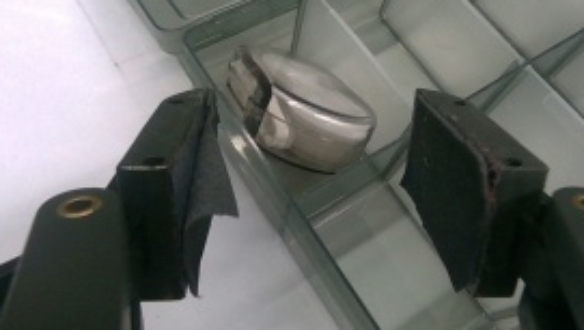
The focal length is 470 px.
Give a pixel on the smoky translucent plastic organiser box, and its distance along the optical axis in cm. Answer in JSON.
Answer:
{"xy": [524, 39], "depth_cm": 20.9}

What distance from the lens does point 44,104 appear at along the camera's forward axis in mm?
175

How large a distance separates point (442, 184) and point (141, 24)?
0.491ft

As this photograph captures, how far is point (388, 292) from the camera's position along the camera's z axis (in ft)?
0.536

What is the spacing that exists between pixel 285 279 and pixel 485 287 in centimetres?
8.5

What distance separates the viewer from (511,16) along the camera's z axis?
0.686 feet

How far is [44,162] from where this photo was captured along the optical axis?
0.166 metres

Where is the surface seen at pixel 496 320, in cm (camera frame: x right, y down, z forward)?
(7.0, 5.3, 16.1)

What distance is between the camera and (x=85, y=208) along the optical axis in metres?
0.075

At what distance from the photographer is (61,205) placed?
0.247 ft

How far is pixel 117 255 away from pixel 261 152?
0.240ft

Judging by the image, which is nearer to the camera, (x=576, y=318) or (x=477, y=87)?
(x=576, y=318)

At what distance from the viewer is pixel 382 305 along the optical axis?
161 millimetres

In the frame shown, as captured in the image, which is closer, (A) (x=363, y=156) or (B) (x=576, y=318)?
(B) (x=576, y=318)

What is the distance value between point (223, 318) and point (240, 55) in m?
0.085

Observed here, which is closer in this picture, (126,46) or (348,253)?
(348,253)

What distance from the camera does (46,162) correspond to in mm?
167

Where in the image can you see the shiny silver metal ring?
(302,111)

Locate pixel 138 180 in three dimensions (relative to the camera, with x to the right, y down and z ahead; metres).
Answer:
(-0.025, 0.002, 0.077)
